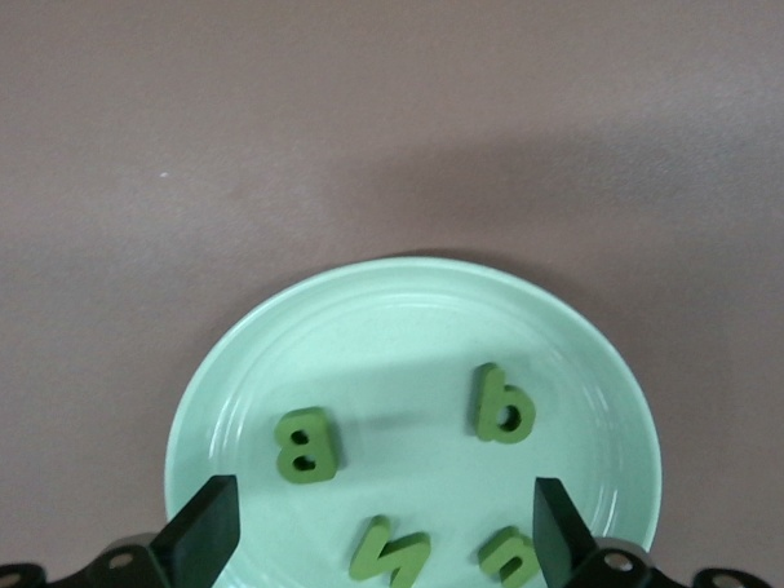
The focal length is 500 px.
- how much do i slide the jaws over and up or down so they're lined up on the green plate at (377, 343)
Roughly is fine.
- left: 0.01m / up: 0.05m
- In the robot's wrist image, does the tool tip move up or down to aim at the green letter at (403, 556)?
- down
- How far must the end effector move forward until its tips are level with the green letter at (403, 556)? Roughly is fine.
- 0.06m
